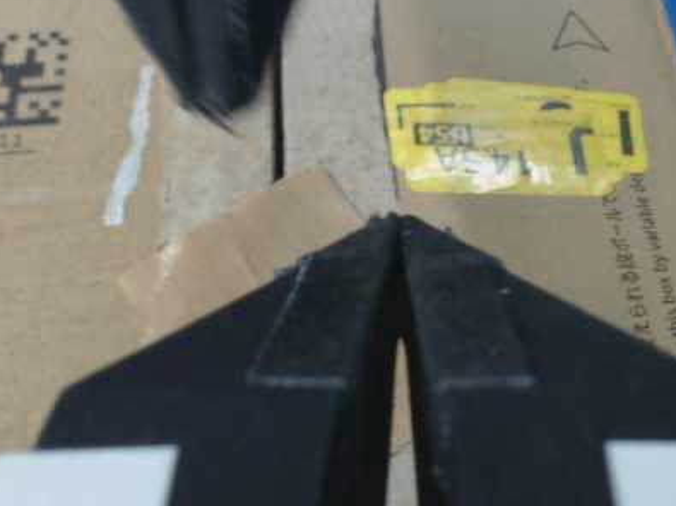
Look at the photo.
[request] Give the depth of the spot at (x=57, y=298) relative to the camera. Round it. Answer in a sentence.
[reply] The camera's distance to the spot at (x=57, y=298) comes out to 23 centimeters.
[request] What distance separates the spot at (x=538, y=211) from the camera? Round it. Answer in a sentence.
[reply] The depth of the spot at (x=538, y=211) is 24 centimeters.
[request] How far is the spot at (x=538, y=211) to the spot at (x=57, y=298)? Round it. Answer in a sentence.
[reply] The spot at (x=57, y=298) lies at a distance from the spot at (x=538, y=211) of about 10 centimeters.
